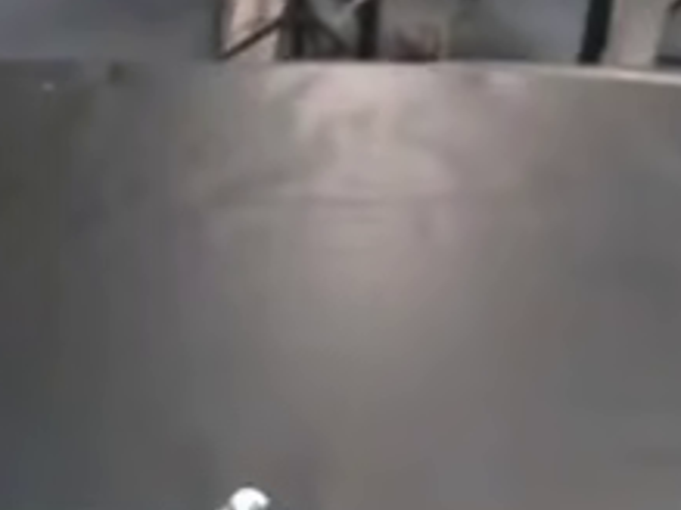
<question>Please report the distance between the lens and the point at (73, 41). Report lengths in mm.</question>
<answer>I'd estimate 2806 millimetres.</answer>
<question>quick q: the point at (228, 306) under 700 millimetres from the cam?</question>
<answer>yep</answer>
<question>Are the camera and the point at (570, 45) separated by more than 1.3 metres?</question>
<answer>yep</answer>
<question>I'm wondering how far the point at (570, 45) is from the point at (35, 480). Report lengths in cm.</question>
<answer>My estimate is 281.7 centimetres.</answer>
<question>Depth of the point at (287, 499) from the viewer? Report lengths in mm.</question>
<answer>It's about 254 millimetres away.</answer>
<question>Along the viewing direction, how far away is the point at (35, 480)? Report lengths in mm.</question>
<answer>Close to 252 millimetres.</answer>
